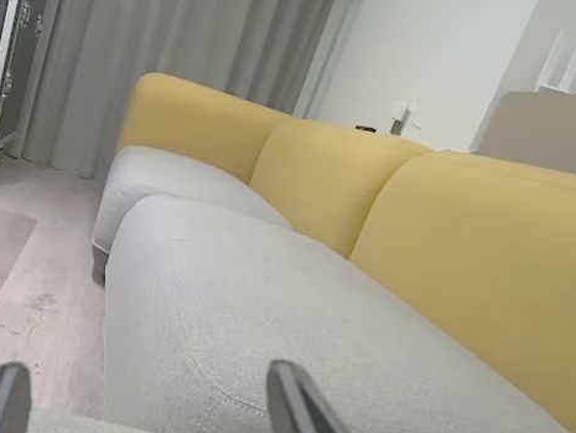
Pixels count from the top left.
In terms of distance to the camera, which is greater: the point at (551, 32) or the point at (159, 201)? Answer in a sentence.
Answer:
Between the point at (551, 32) and the point at (159, 201), the one lying at greater depth is the point at (551, 32).
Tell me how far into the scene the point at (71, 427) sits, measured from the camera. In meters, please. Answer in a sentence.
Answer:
Relative to the camera, the point at (71, 427) sits at a depth of 0.34 metres.
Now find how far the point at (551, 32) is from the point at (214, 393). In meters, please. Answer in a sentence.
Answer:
The distance of the point at (214, 393) from the point at (551, 32) is about 1.74 metres.
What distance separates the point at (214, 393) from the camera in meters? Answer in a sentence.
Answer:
The depth at the point at (214, 393) is 0.57 metres.
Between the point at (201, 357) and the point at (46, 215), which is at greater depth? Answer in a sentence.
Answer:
When the point at (201, 357) and the point at (46, 215) are compared by camera distance, the farther is the point at (46, 215).
